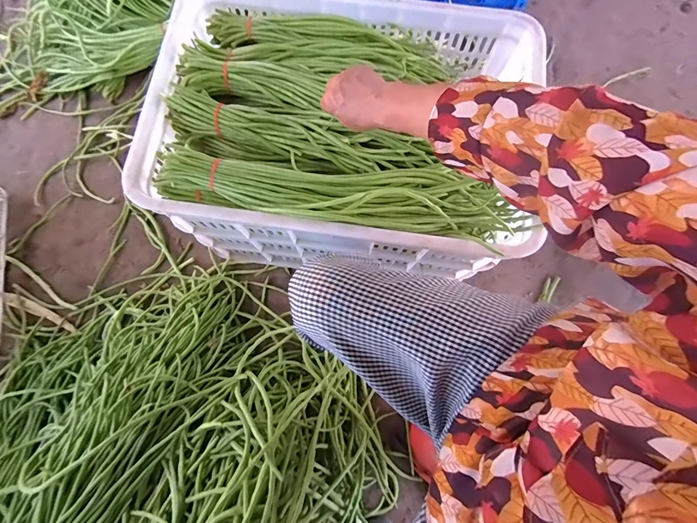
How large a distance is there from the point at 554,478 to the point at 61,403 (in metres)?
0.83

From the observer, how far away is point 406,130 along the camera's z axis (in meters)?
0.39

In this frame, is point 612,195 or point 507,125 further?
point 507,125

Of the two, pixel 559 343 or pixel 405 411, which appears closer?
pixel 559 343

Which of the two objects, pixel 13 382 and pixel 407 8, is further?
pixel 13 382

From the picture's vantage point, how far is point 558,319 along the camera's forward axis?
1.088ft

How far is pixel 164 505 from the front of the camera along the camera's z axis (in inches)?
21.14

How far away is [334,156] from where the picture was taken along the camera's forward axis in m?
0.52

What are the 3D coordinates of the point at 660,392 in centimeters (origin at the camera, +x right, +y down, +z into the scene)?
(15.4, 6.5, 16.7)

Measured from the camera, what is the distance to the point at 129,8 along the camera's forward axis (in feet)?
2.66

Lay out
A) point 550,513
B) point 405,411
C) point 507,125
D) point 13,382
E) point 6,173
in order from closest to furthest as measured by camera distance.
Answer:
1. point 550,513
2. point 507,125
3. point 405,411
4. point 13,382
5. point 6,173

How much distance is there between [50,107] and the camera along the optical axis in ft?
2.83

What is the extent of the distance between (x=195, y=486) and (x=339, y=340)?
40.6 cm

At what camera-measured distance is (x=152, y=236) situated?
2.540 feet

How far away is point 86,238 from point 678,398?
0.99 metres

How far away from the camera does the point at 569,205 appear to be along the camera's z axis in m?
0.24

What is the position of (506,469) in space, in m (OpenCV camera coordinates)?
(0.106, 0.139, 0.225)

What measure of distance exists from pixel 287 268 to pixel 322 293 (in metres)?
0.46

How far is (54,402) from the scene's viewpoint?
64.4cm

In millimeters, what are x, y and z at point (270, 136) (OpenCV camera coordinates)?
(-123, -197, 531)

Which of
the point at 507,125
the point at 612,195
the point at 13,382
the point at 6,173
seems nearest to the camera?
the point at 612,195

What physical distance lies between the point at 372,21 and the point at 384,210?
1.145ft

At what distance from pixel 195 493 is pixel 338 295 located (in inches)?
17.36
